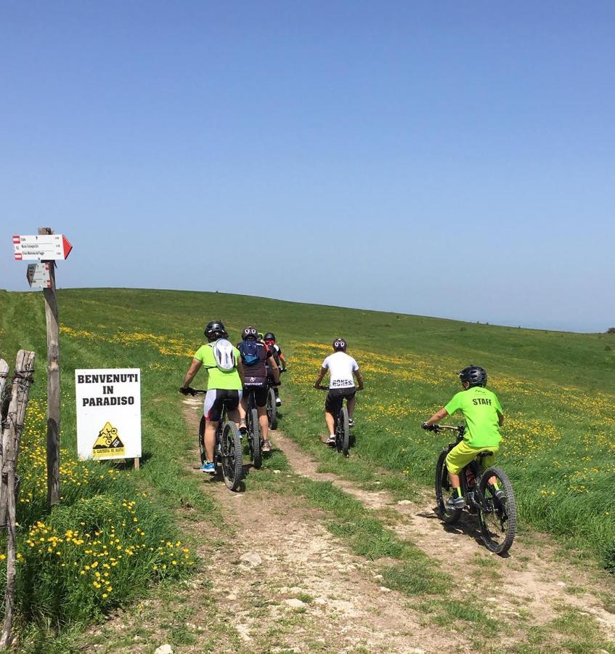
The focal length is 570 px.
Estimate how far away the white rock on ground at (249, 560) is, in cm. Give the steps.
Edge pixels: (239, 560), (262, 560)
Physical size: about 26.6 cm
Apparent size = 262 - 239 = 23 px
Depth = focal length * physical size / apparent size = 570 * 26.6 / 23 = 659.2 cm
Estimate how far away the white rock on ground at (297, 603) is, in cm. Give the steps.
Edge pixels: (284, 600), (306, 607)
Physical size: about 21.8 cm
Apparent size = sqrt((306 - 284)^2 + (607 - 600)^2) = 23 px
Depth = focal length * physical size / apparent size = 570 * 21.8 / 23 = 540.3 cm
